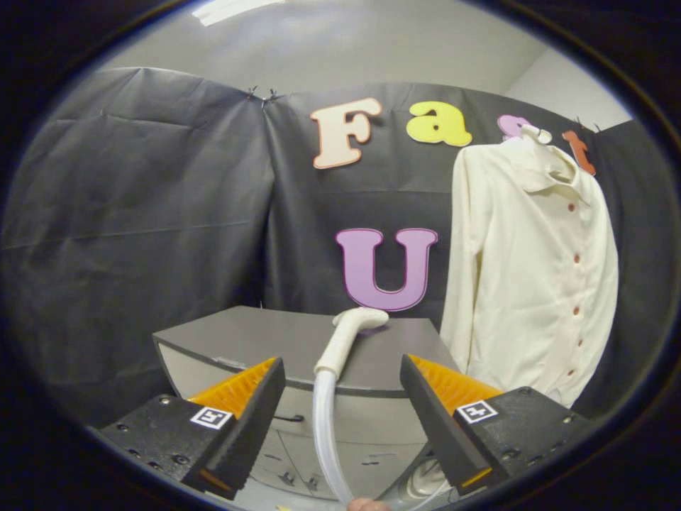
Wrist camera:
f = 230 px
estimated 3D distance, the steamer at column 340, row 341 to the surface at column 446, row 353: 17 cm
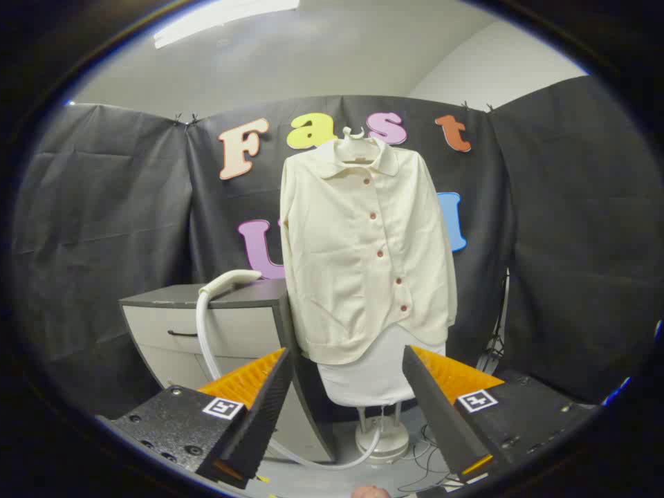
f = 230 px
estimated 3D distance, the white panel at column 372, row 380 to the shirt at column 364, row 249: 38 cm
